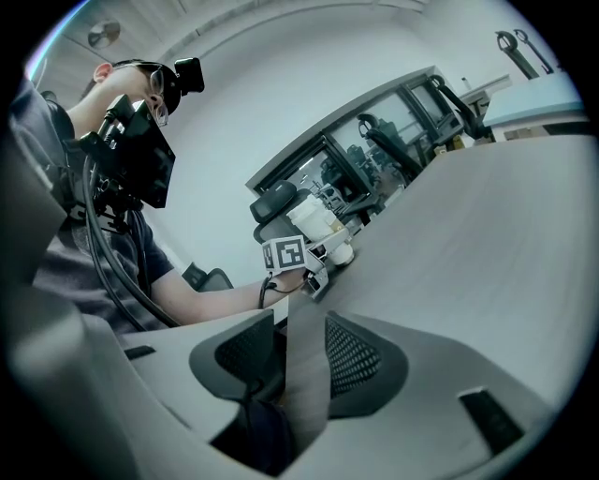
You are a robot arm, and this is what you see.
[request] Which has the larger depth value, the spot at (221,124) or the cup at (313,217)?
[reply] the spot at (221,124)
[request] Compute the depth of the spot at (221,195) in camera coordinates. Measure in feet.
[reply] approx. 3.8 feet
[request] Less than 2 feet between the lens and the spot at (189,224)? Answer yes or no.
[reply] no
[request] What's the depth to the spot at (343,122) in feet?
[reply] approx. 4.2 feet
